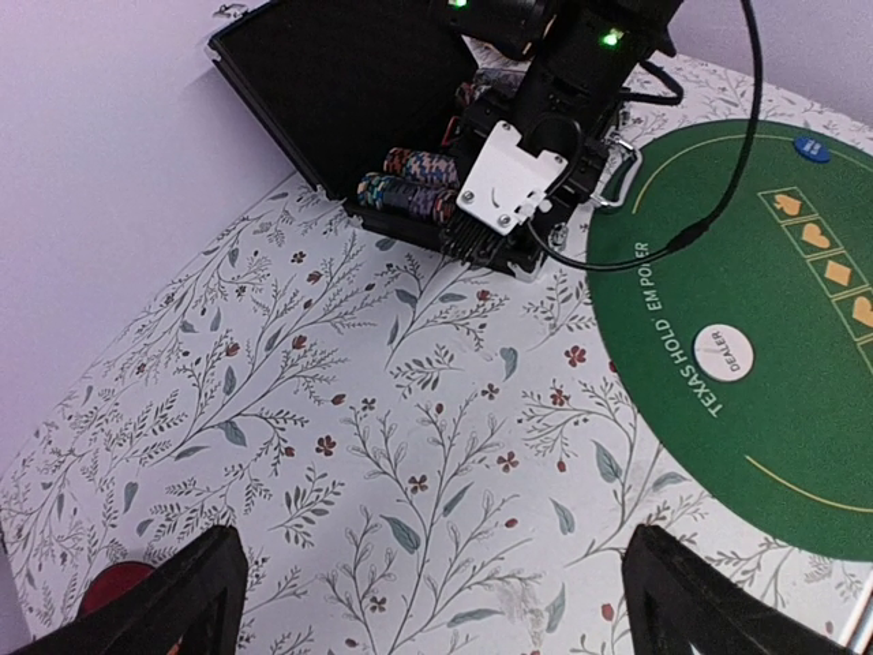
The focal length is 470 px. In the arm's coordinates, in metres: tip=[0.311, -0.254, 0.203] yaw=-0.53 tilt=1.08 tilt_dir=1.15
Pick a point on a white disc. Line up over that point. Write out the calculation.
White disc: at (723, 348)
Spot straight below the gripper: (502, 591)
Offset right in the picture ≈ 0.179 m
Offset up in the picture ≈ 0.145 m
Picture right, in the arm's axes = (cos(yaw), sin(yaw)) = (cos(-0.53), sin(-0.53)) = (0.863, -0.506)
Picture up, in the arm's axes = (-sin(yaw), cos(yaw)) = (0.506, 0.863)
Move = offset right × picture right + offset up × picture up = 0.179 × (0.863, -0.506) + 0.145 × (0.506, 0.863) = (0.228, 0.035) m
Target = tip + move = (0.311, -0.254) + (0.228, 0.035) = (0.539, -0.219) m
Distance to move = √(0.228² + 0.035²) = 0.231 m
Lined up before the move (within 0.02 m)? 0.231 ≥ 0.02, so no
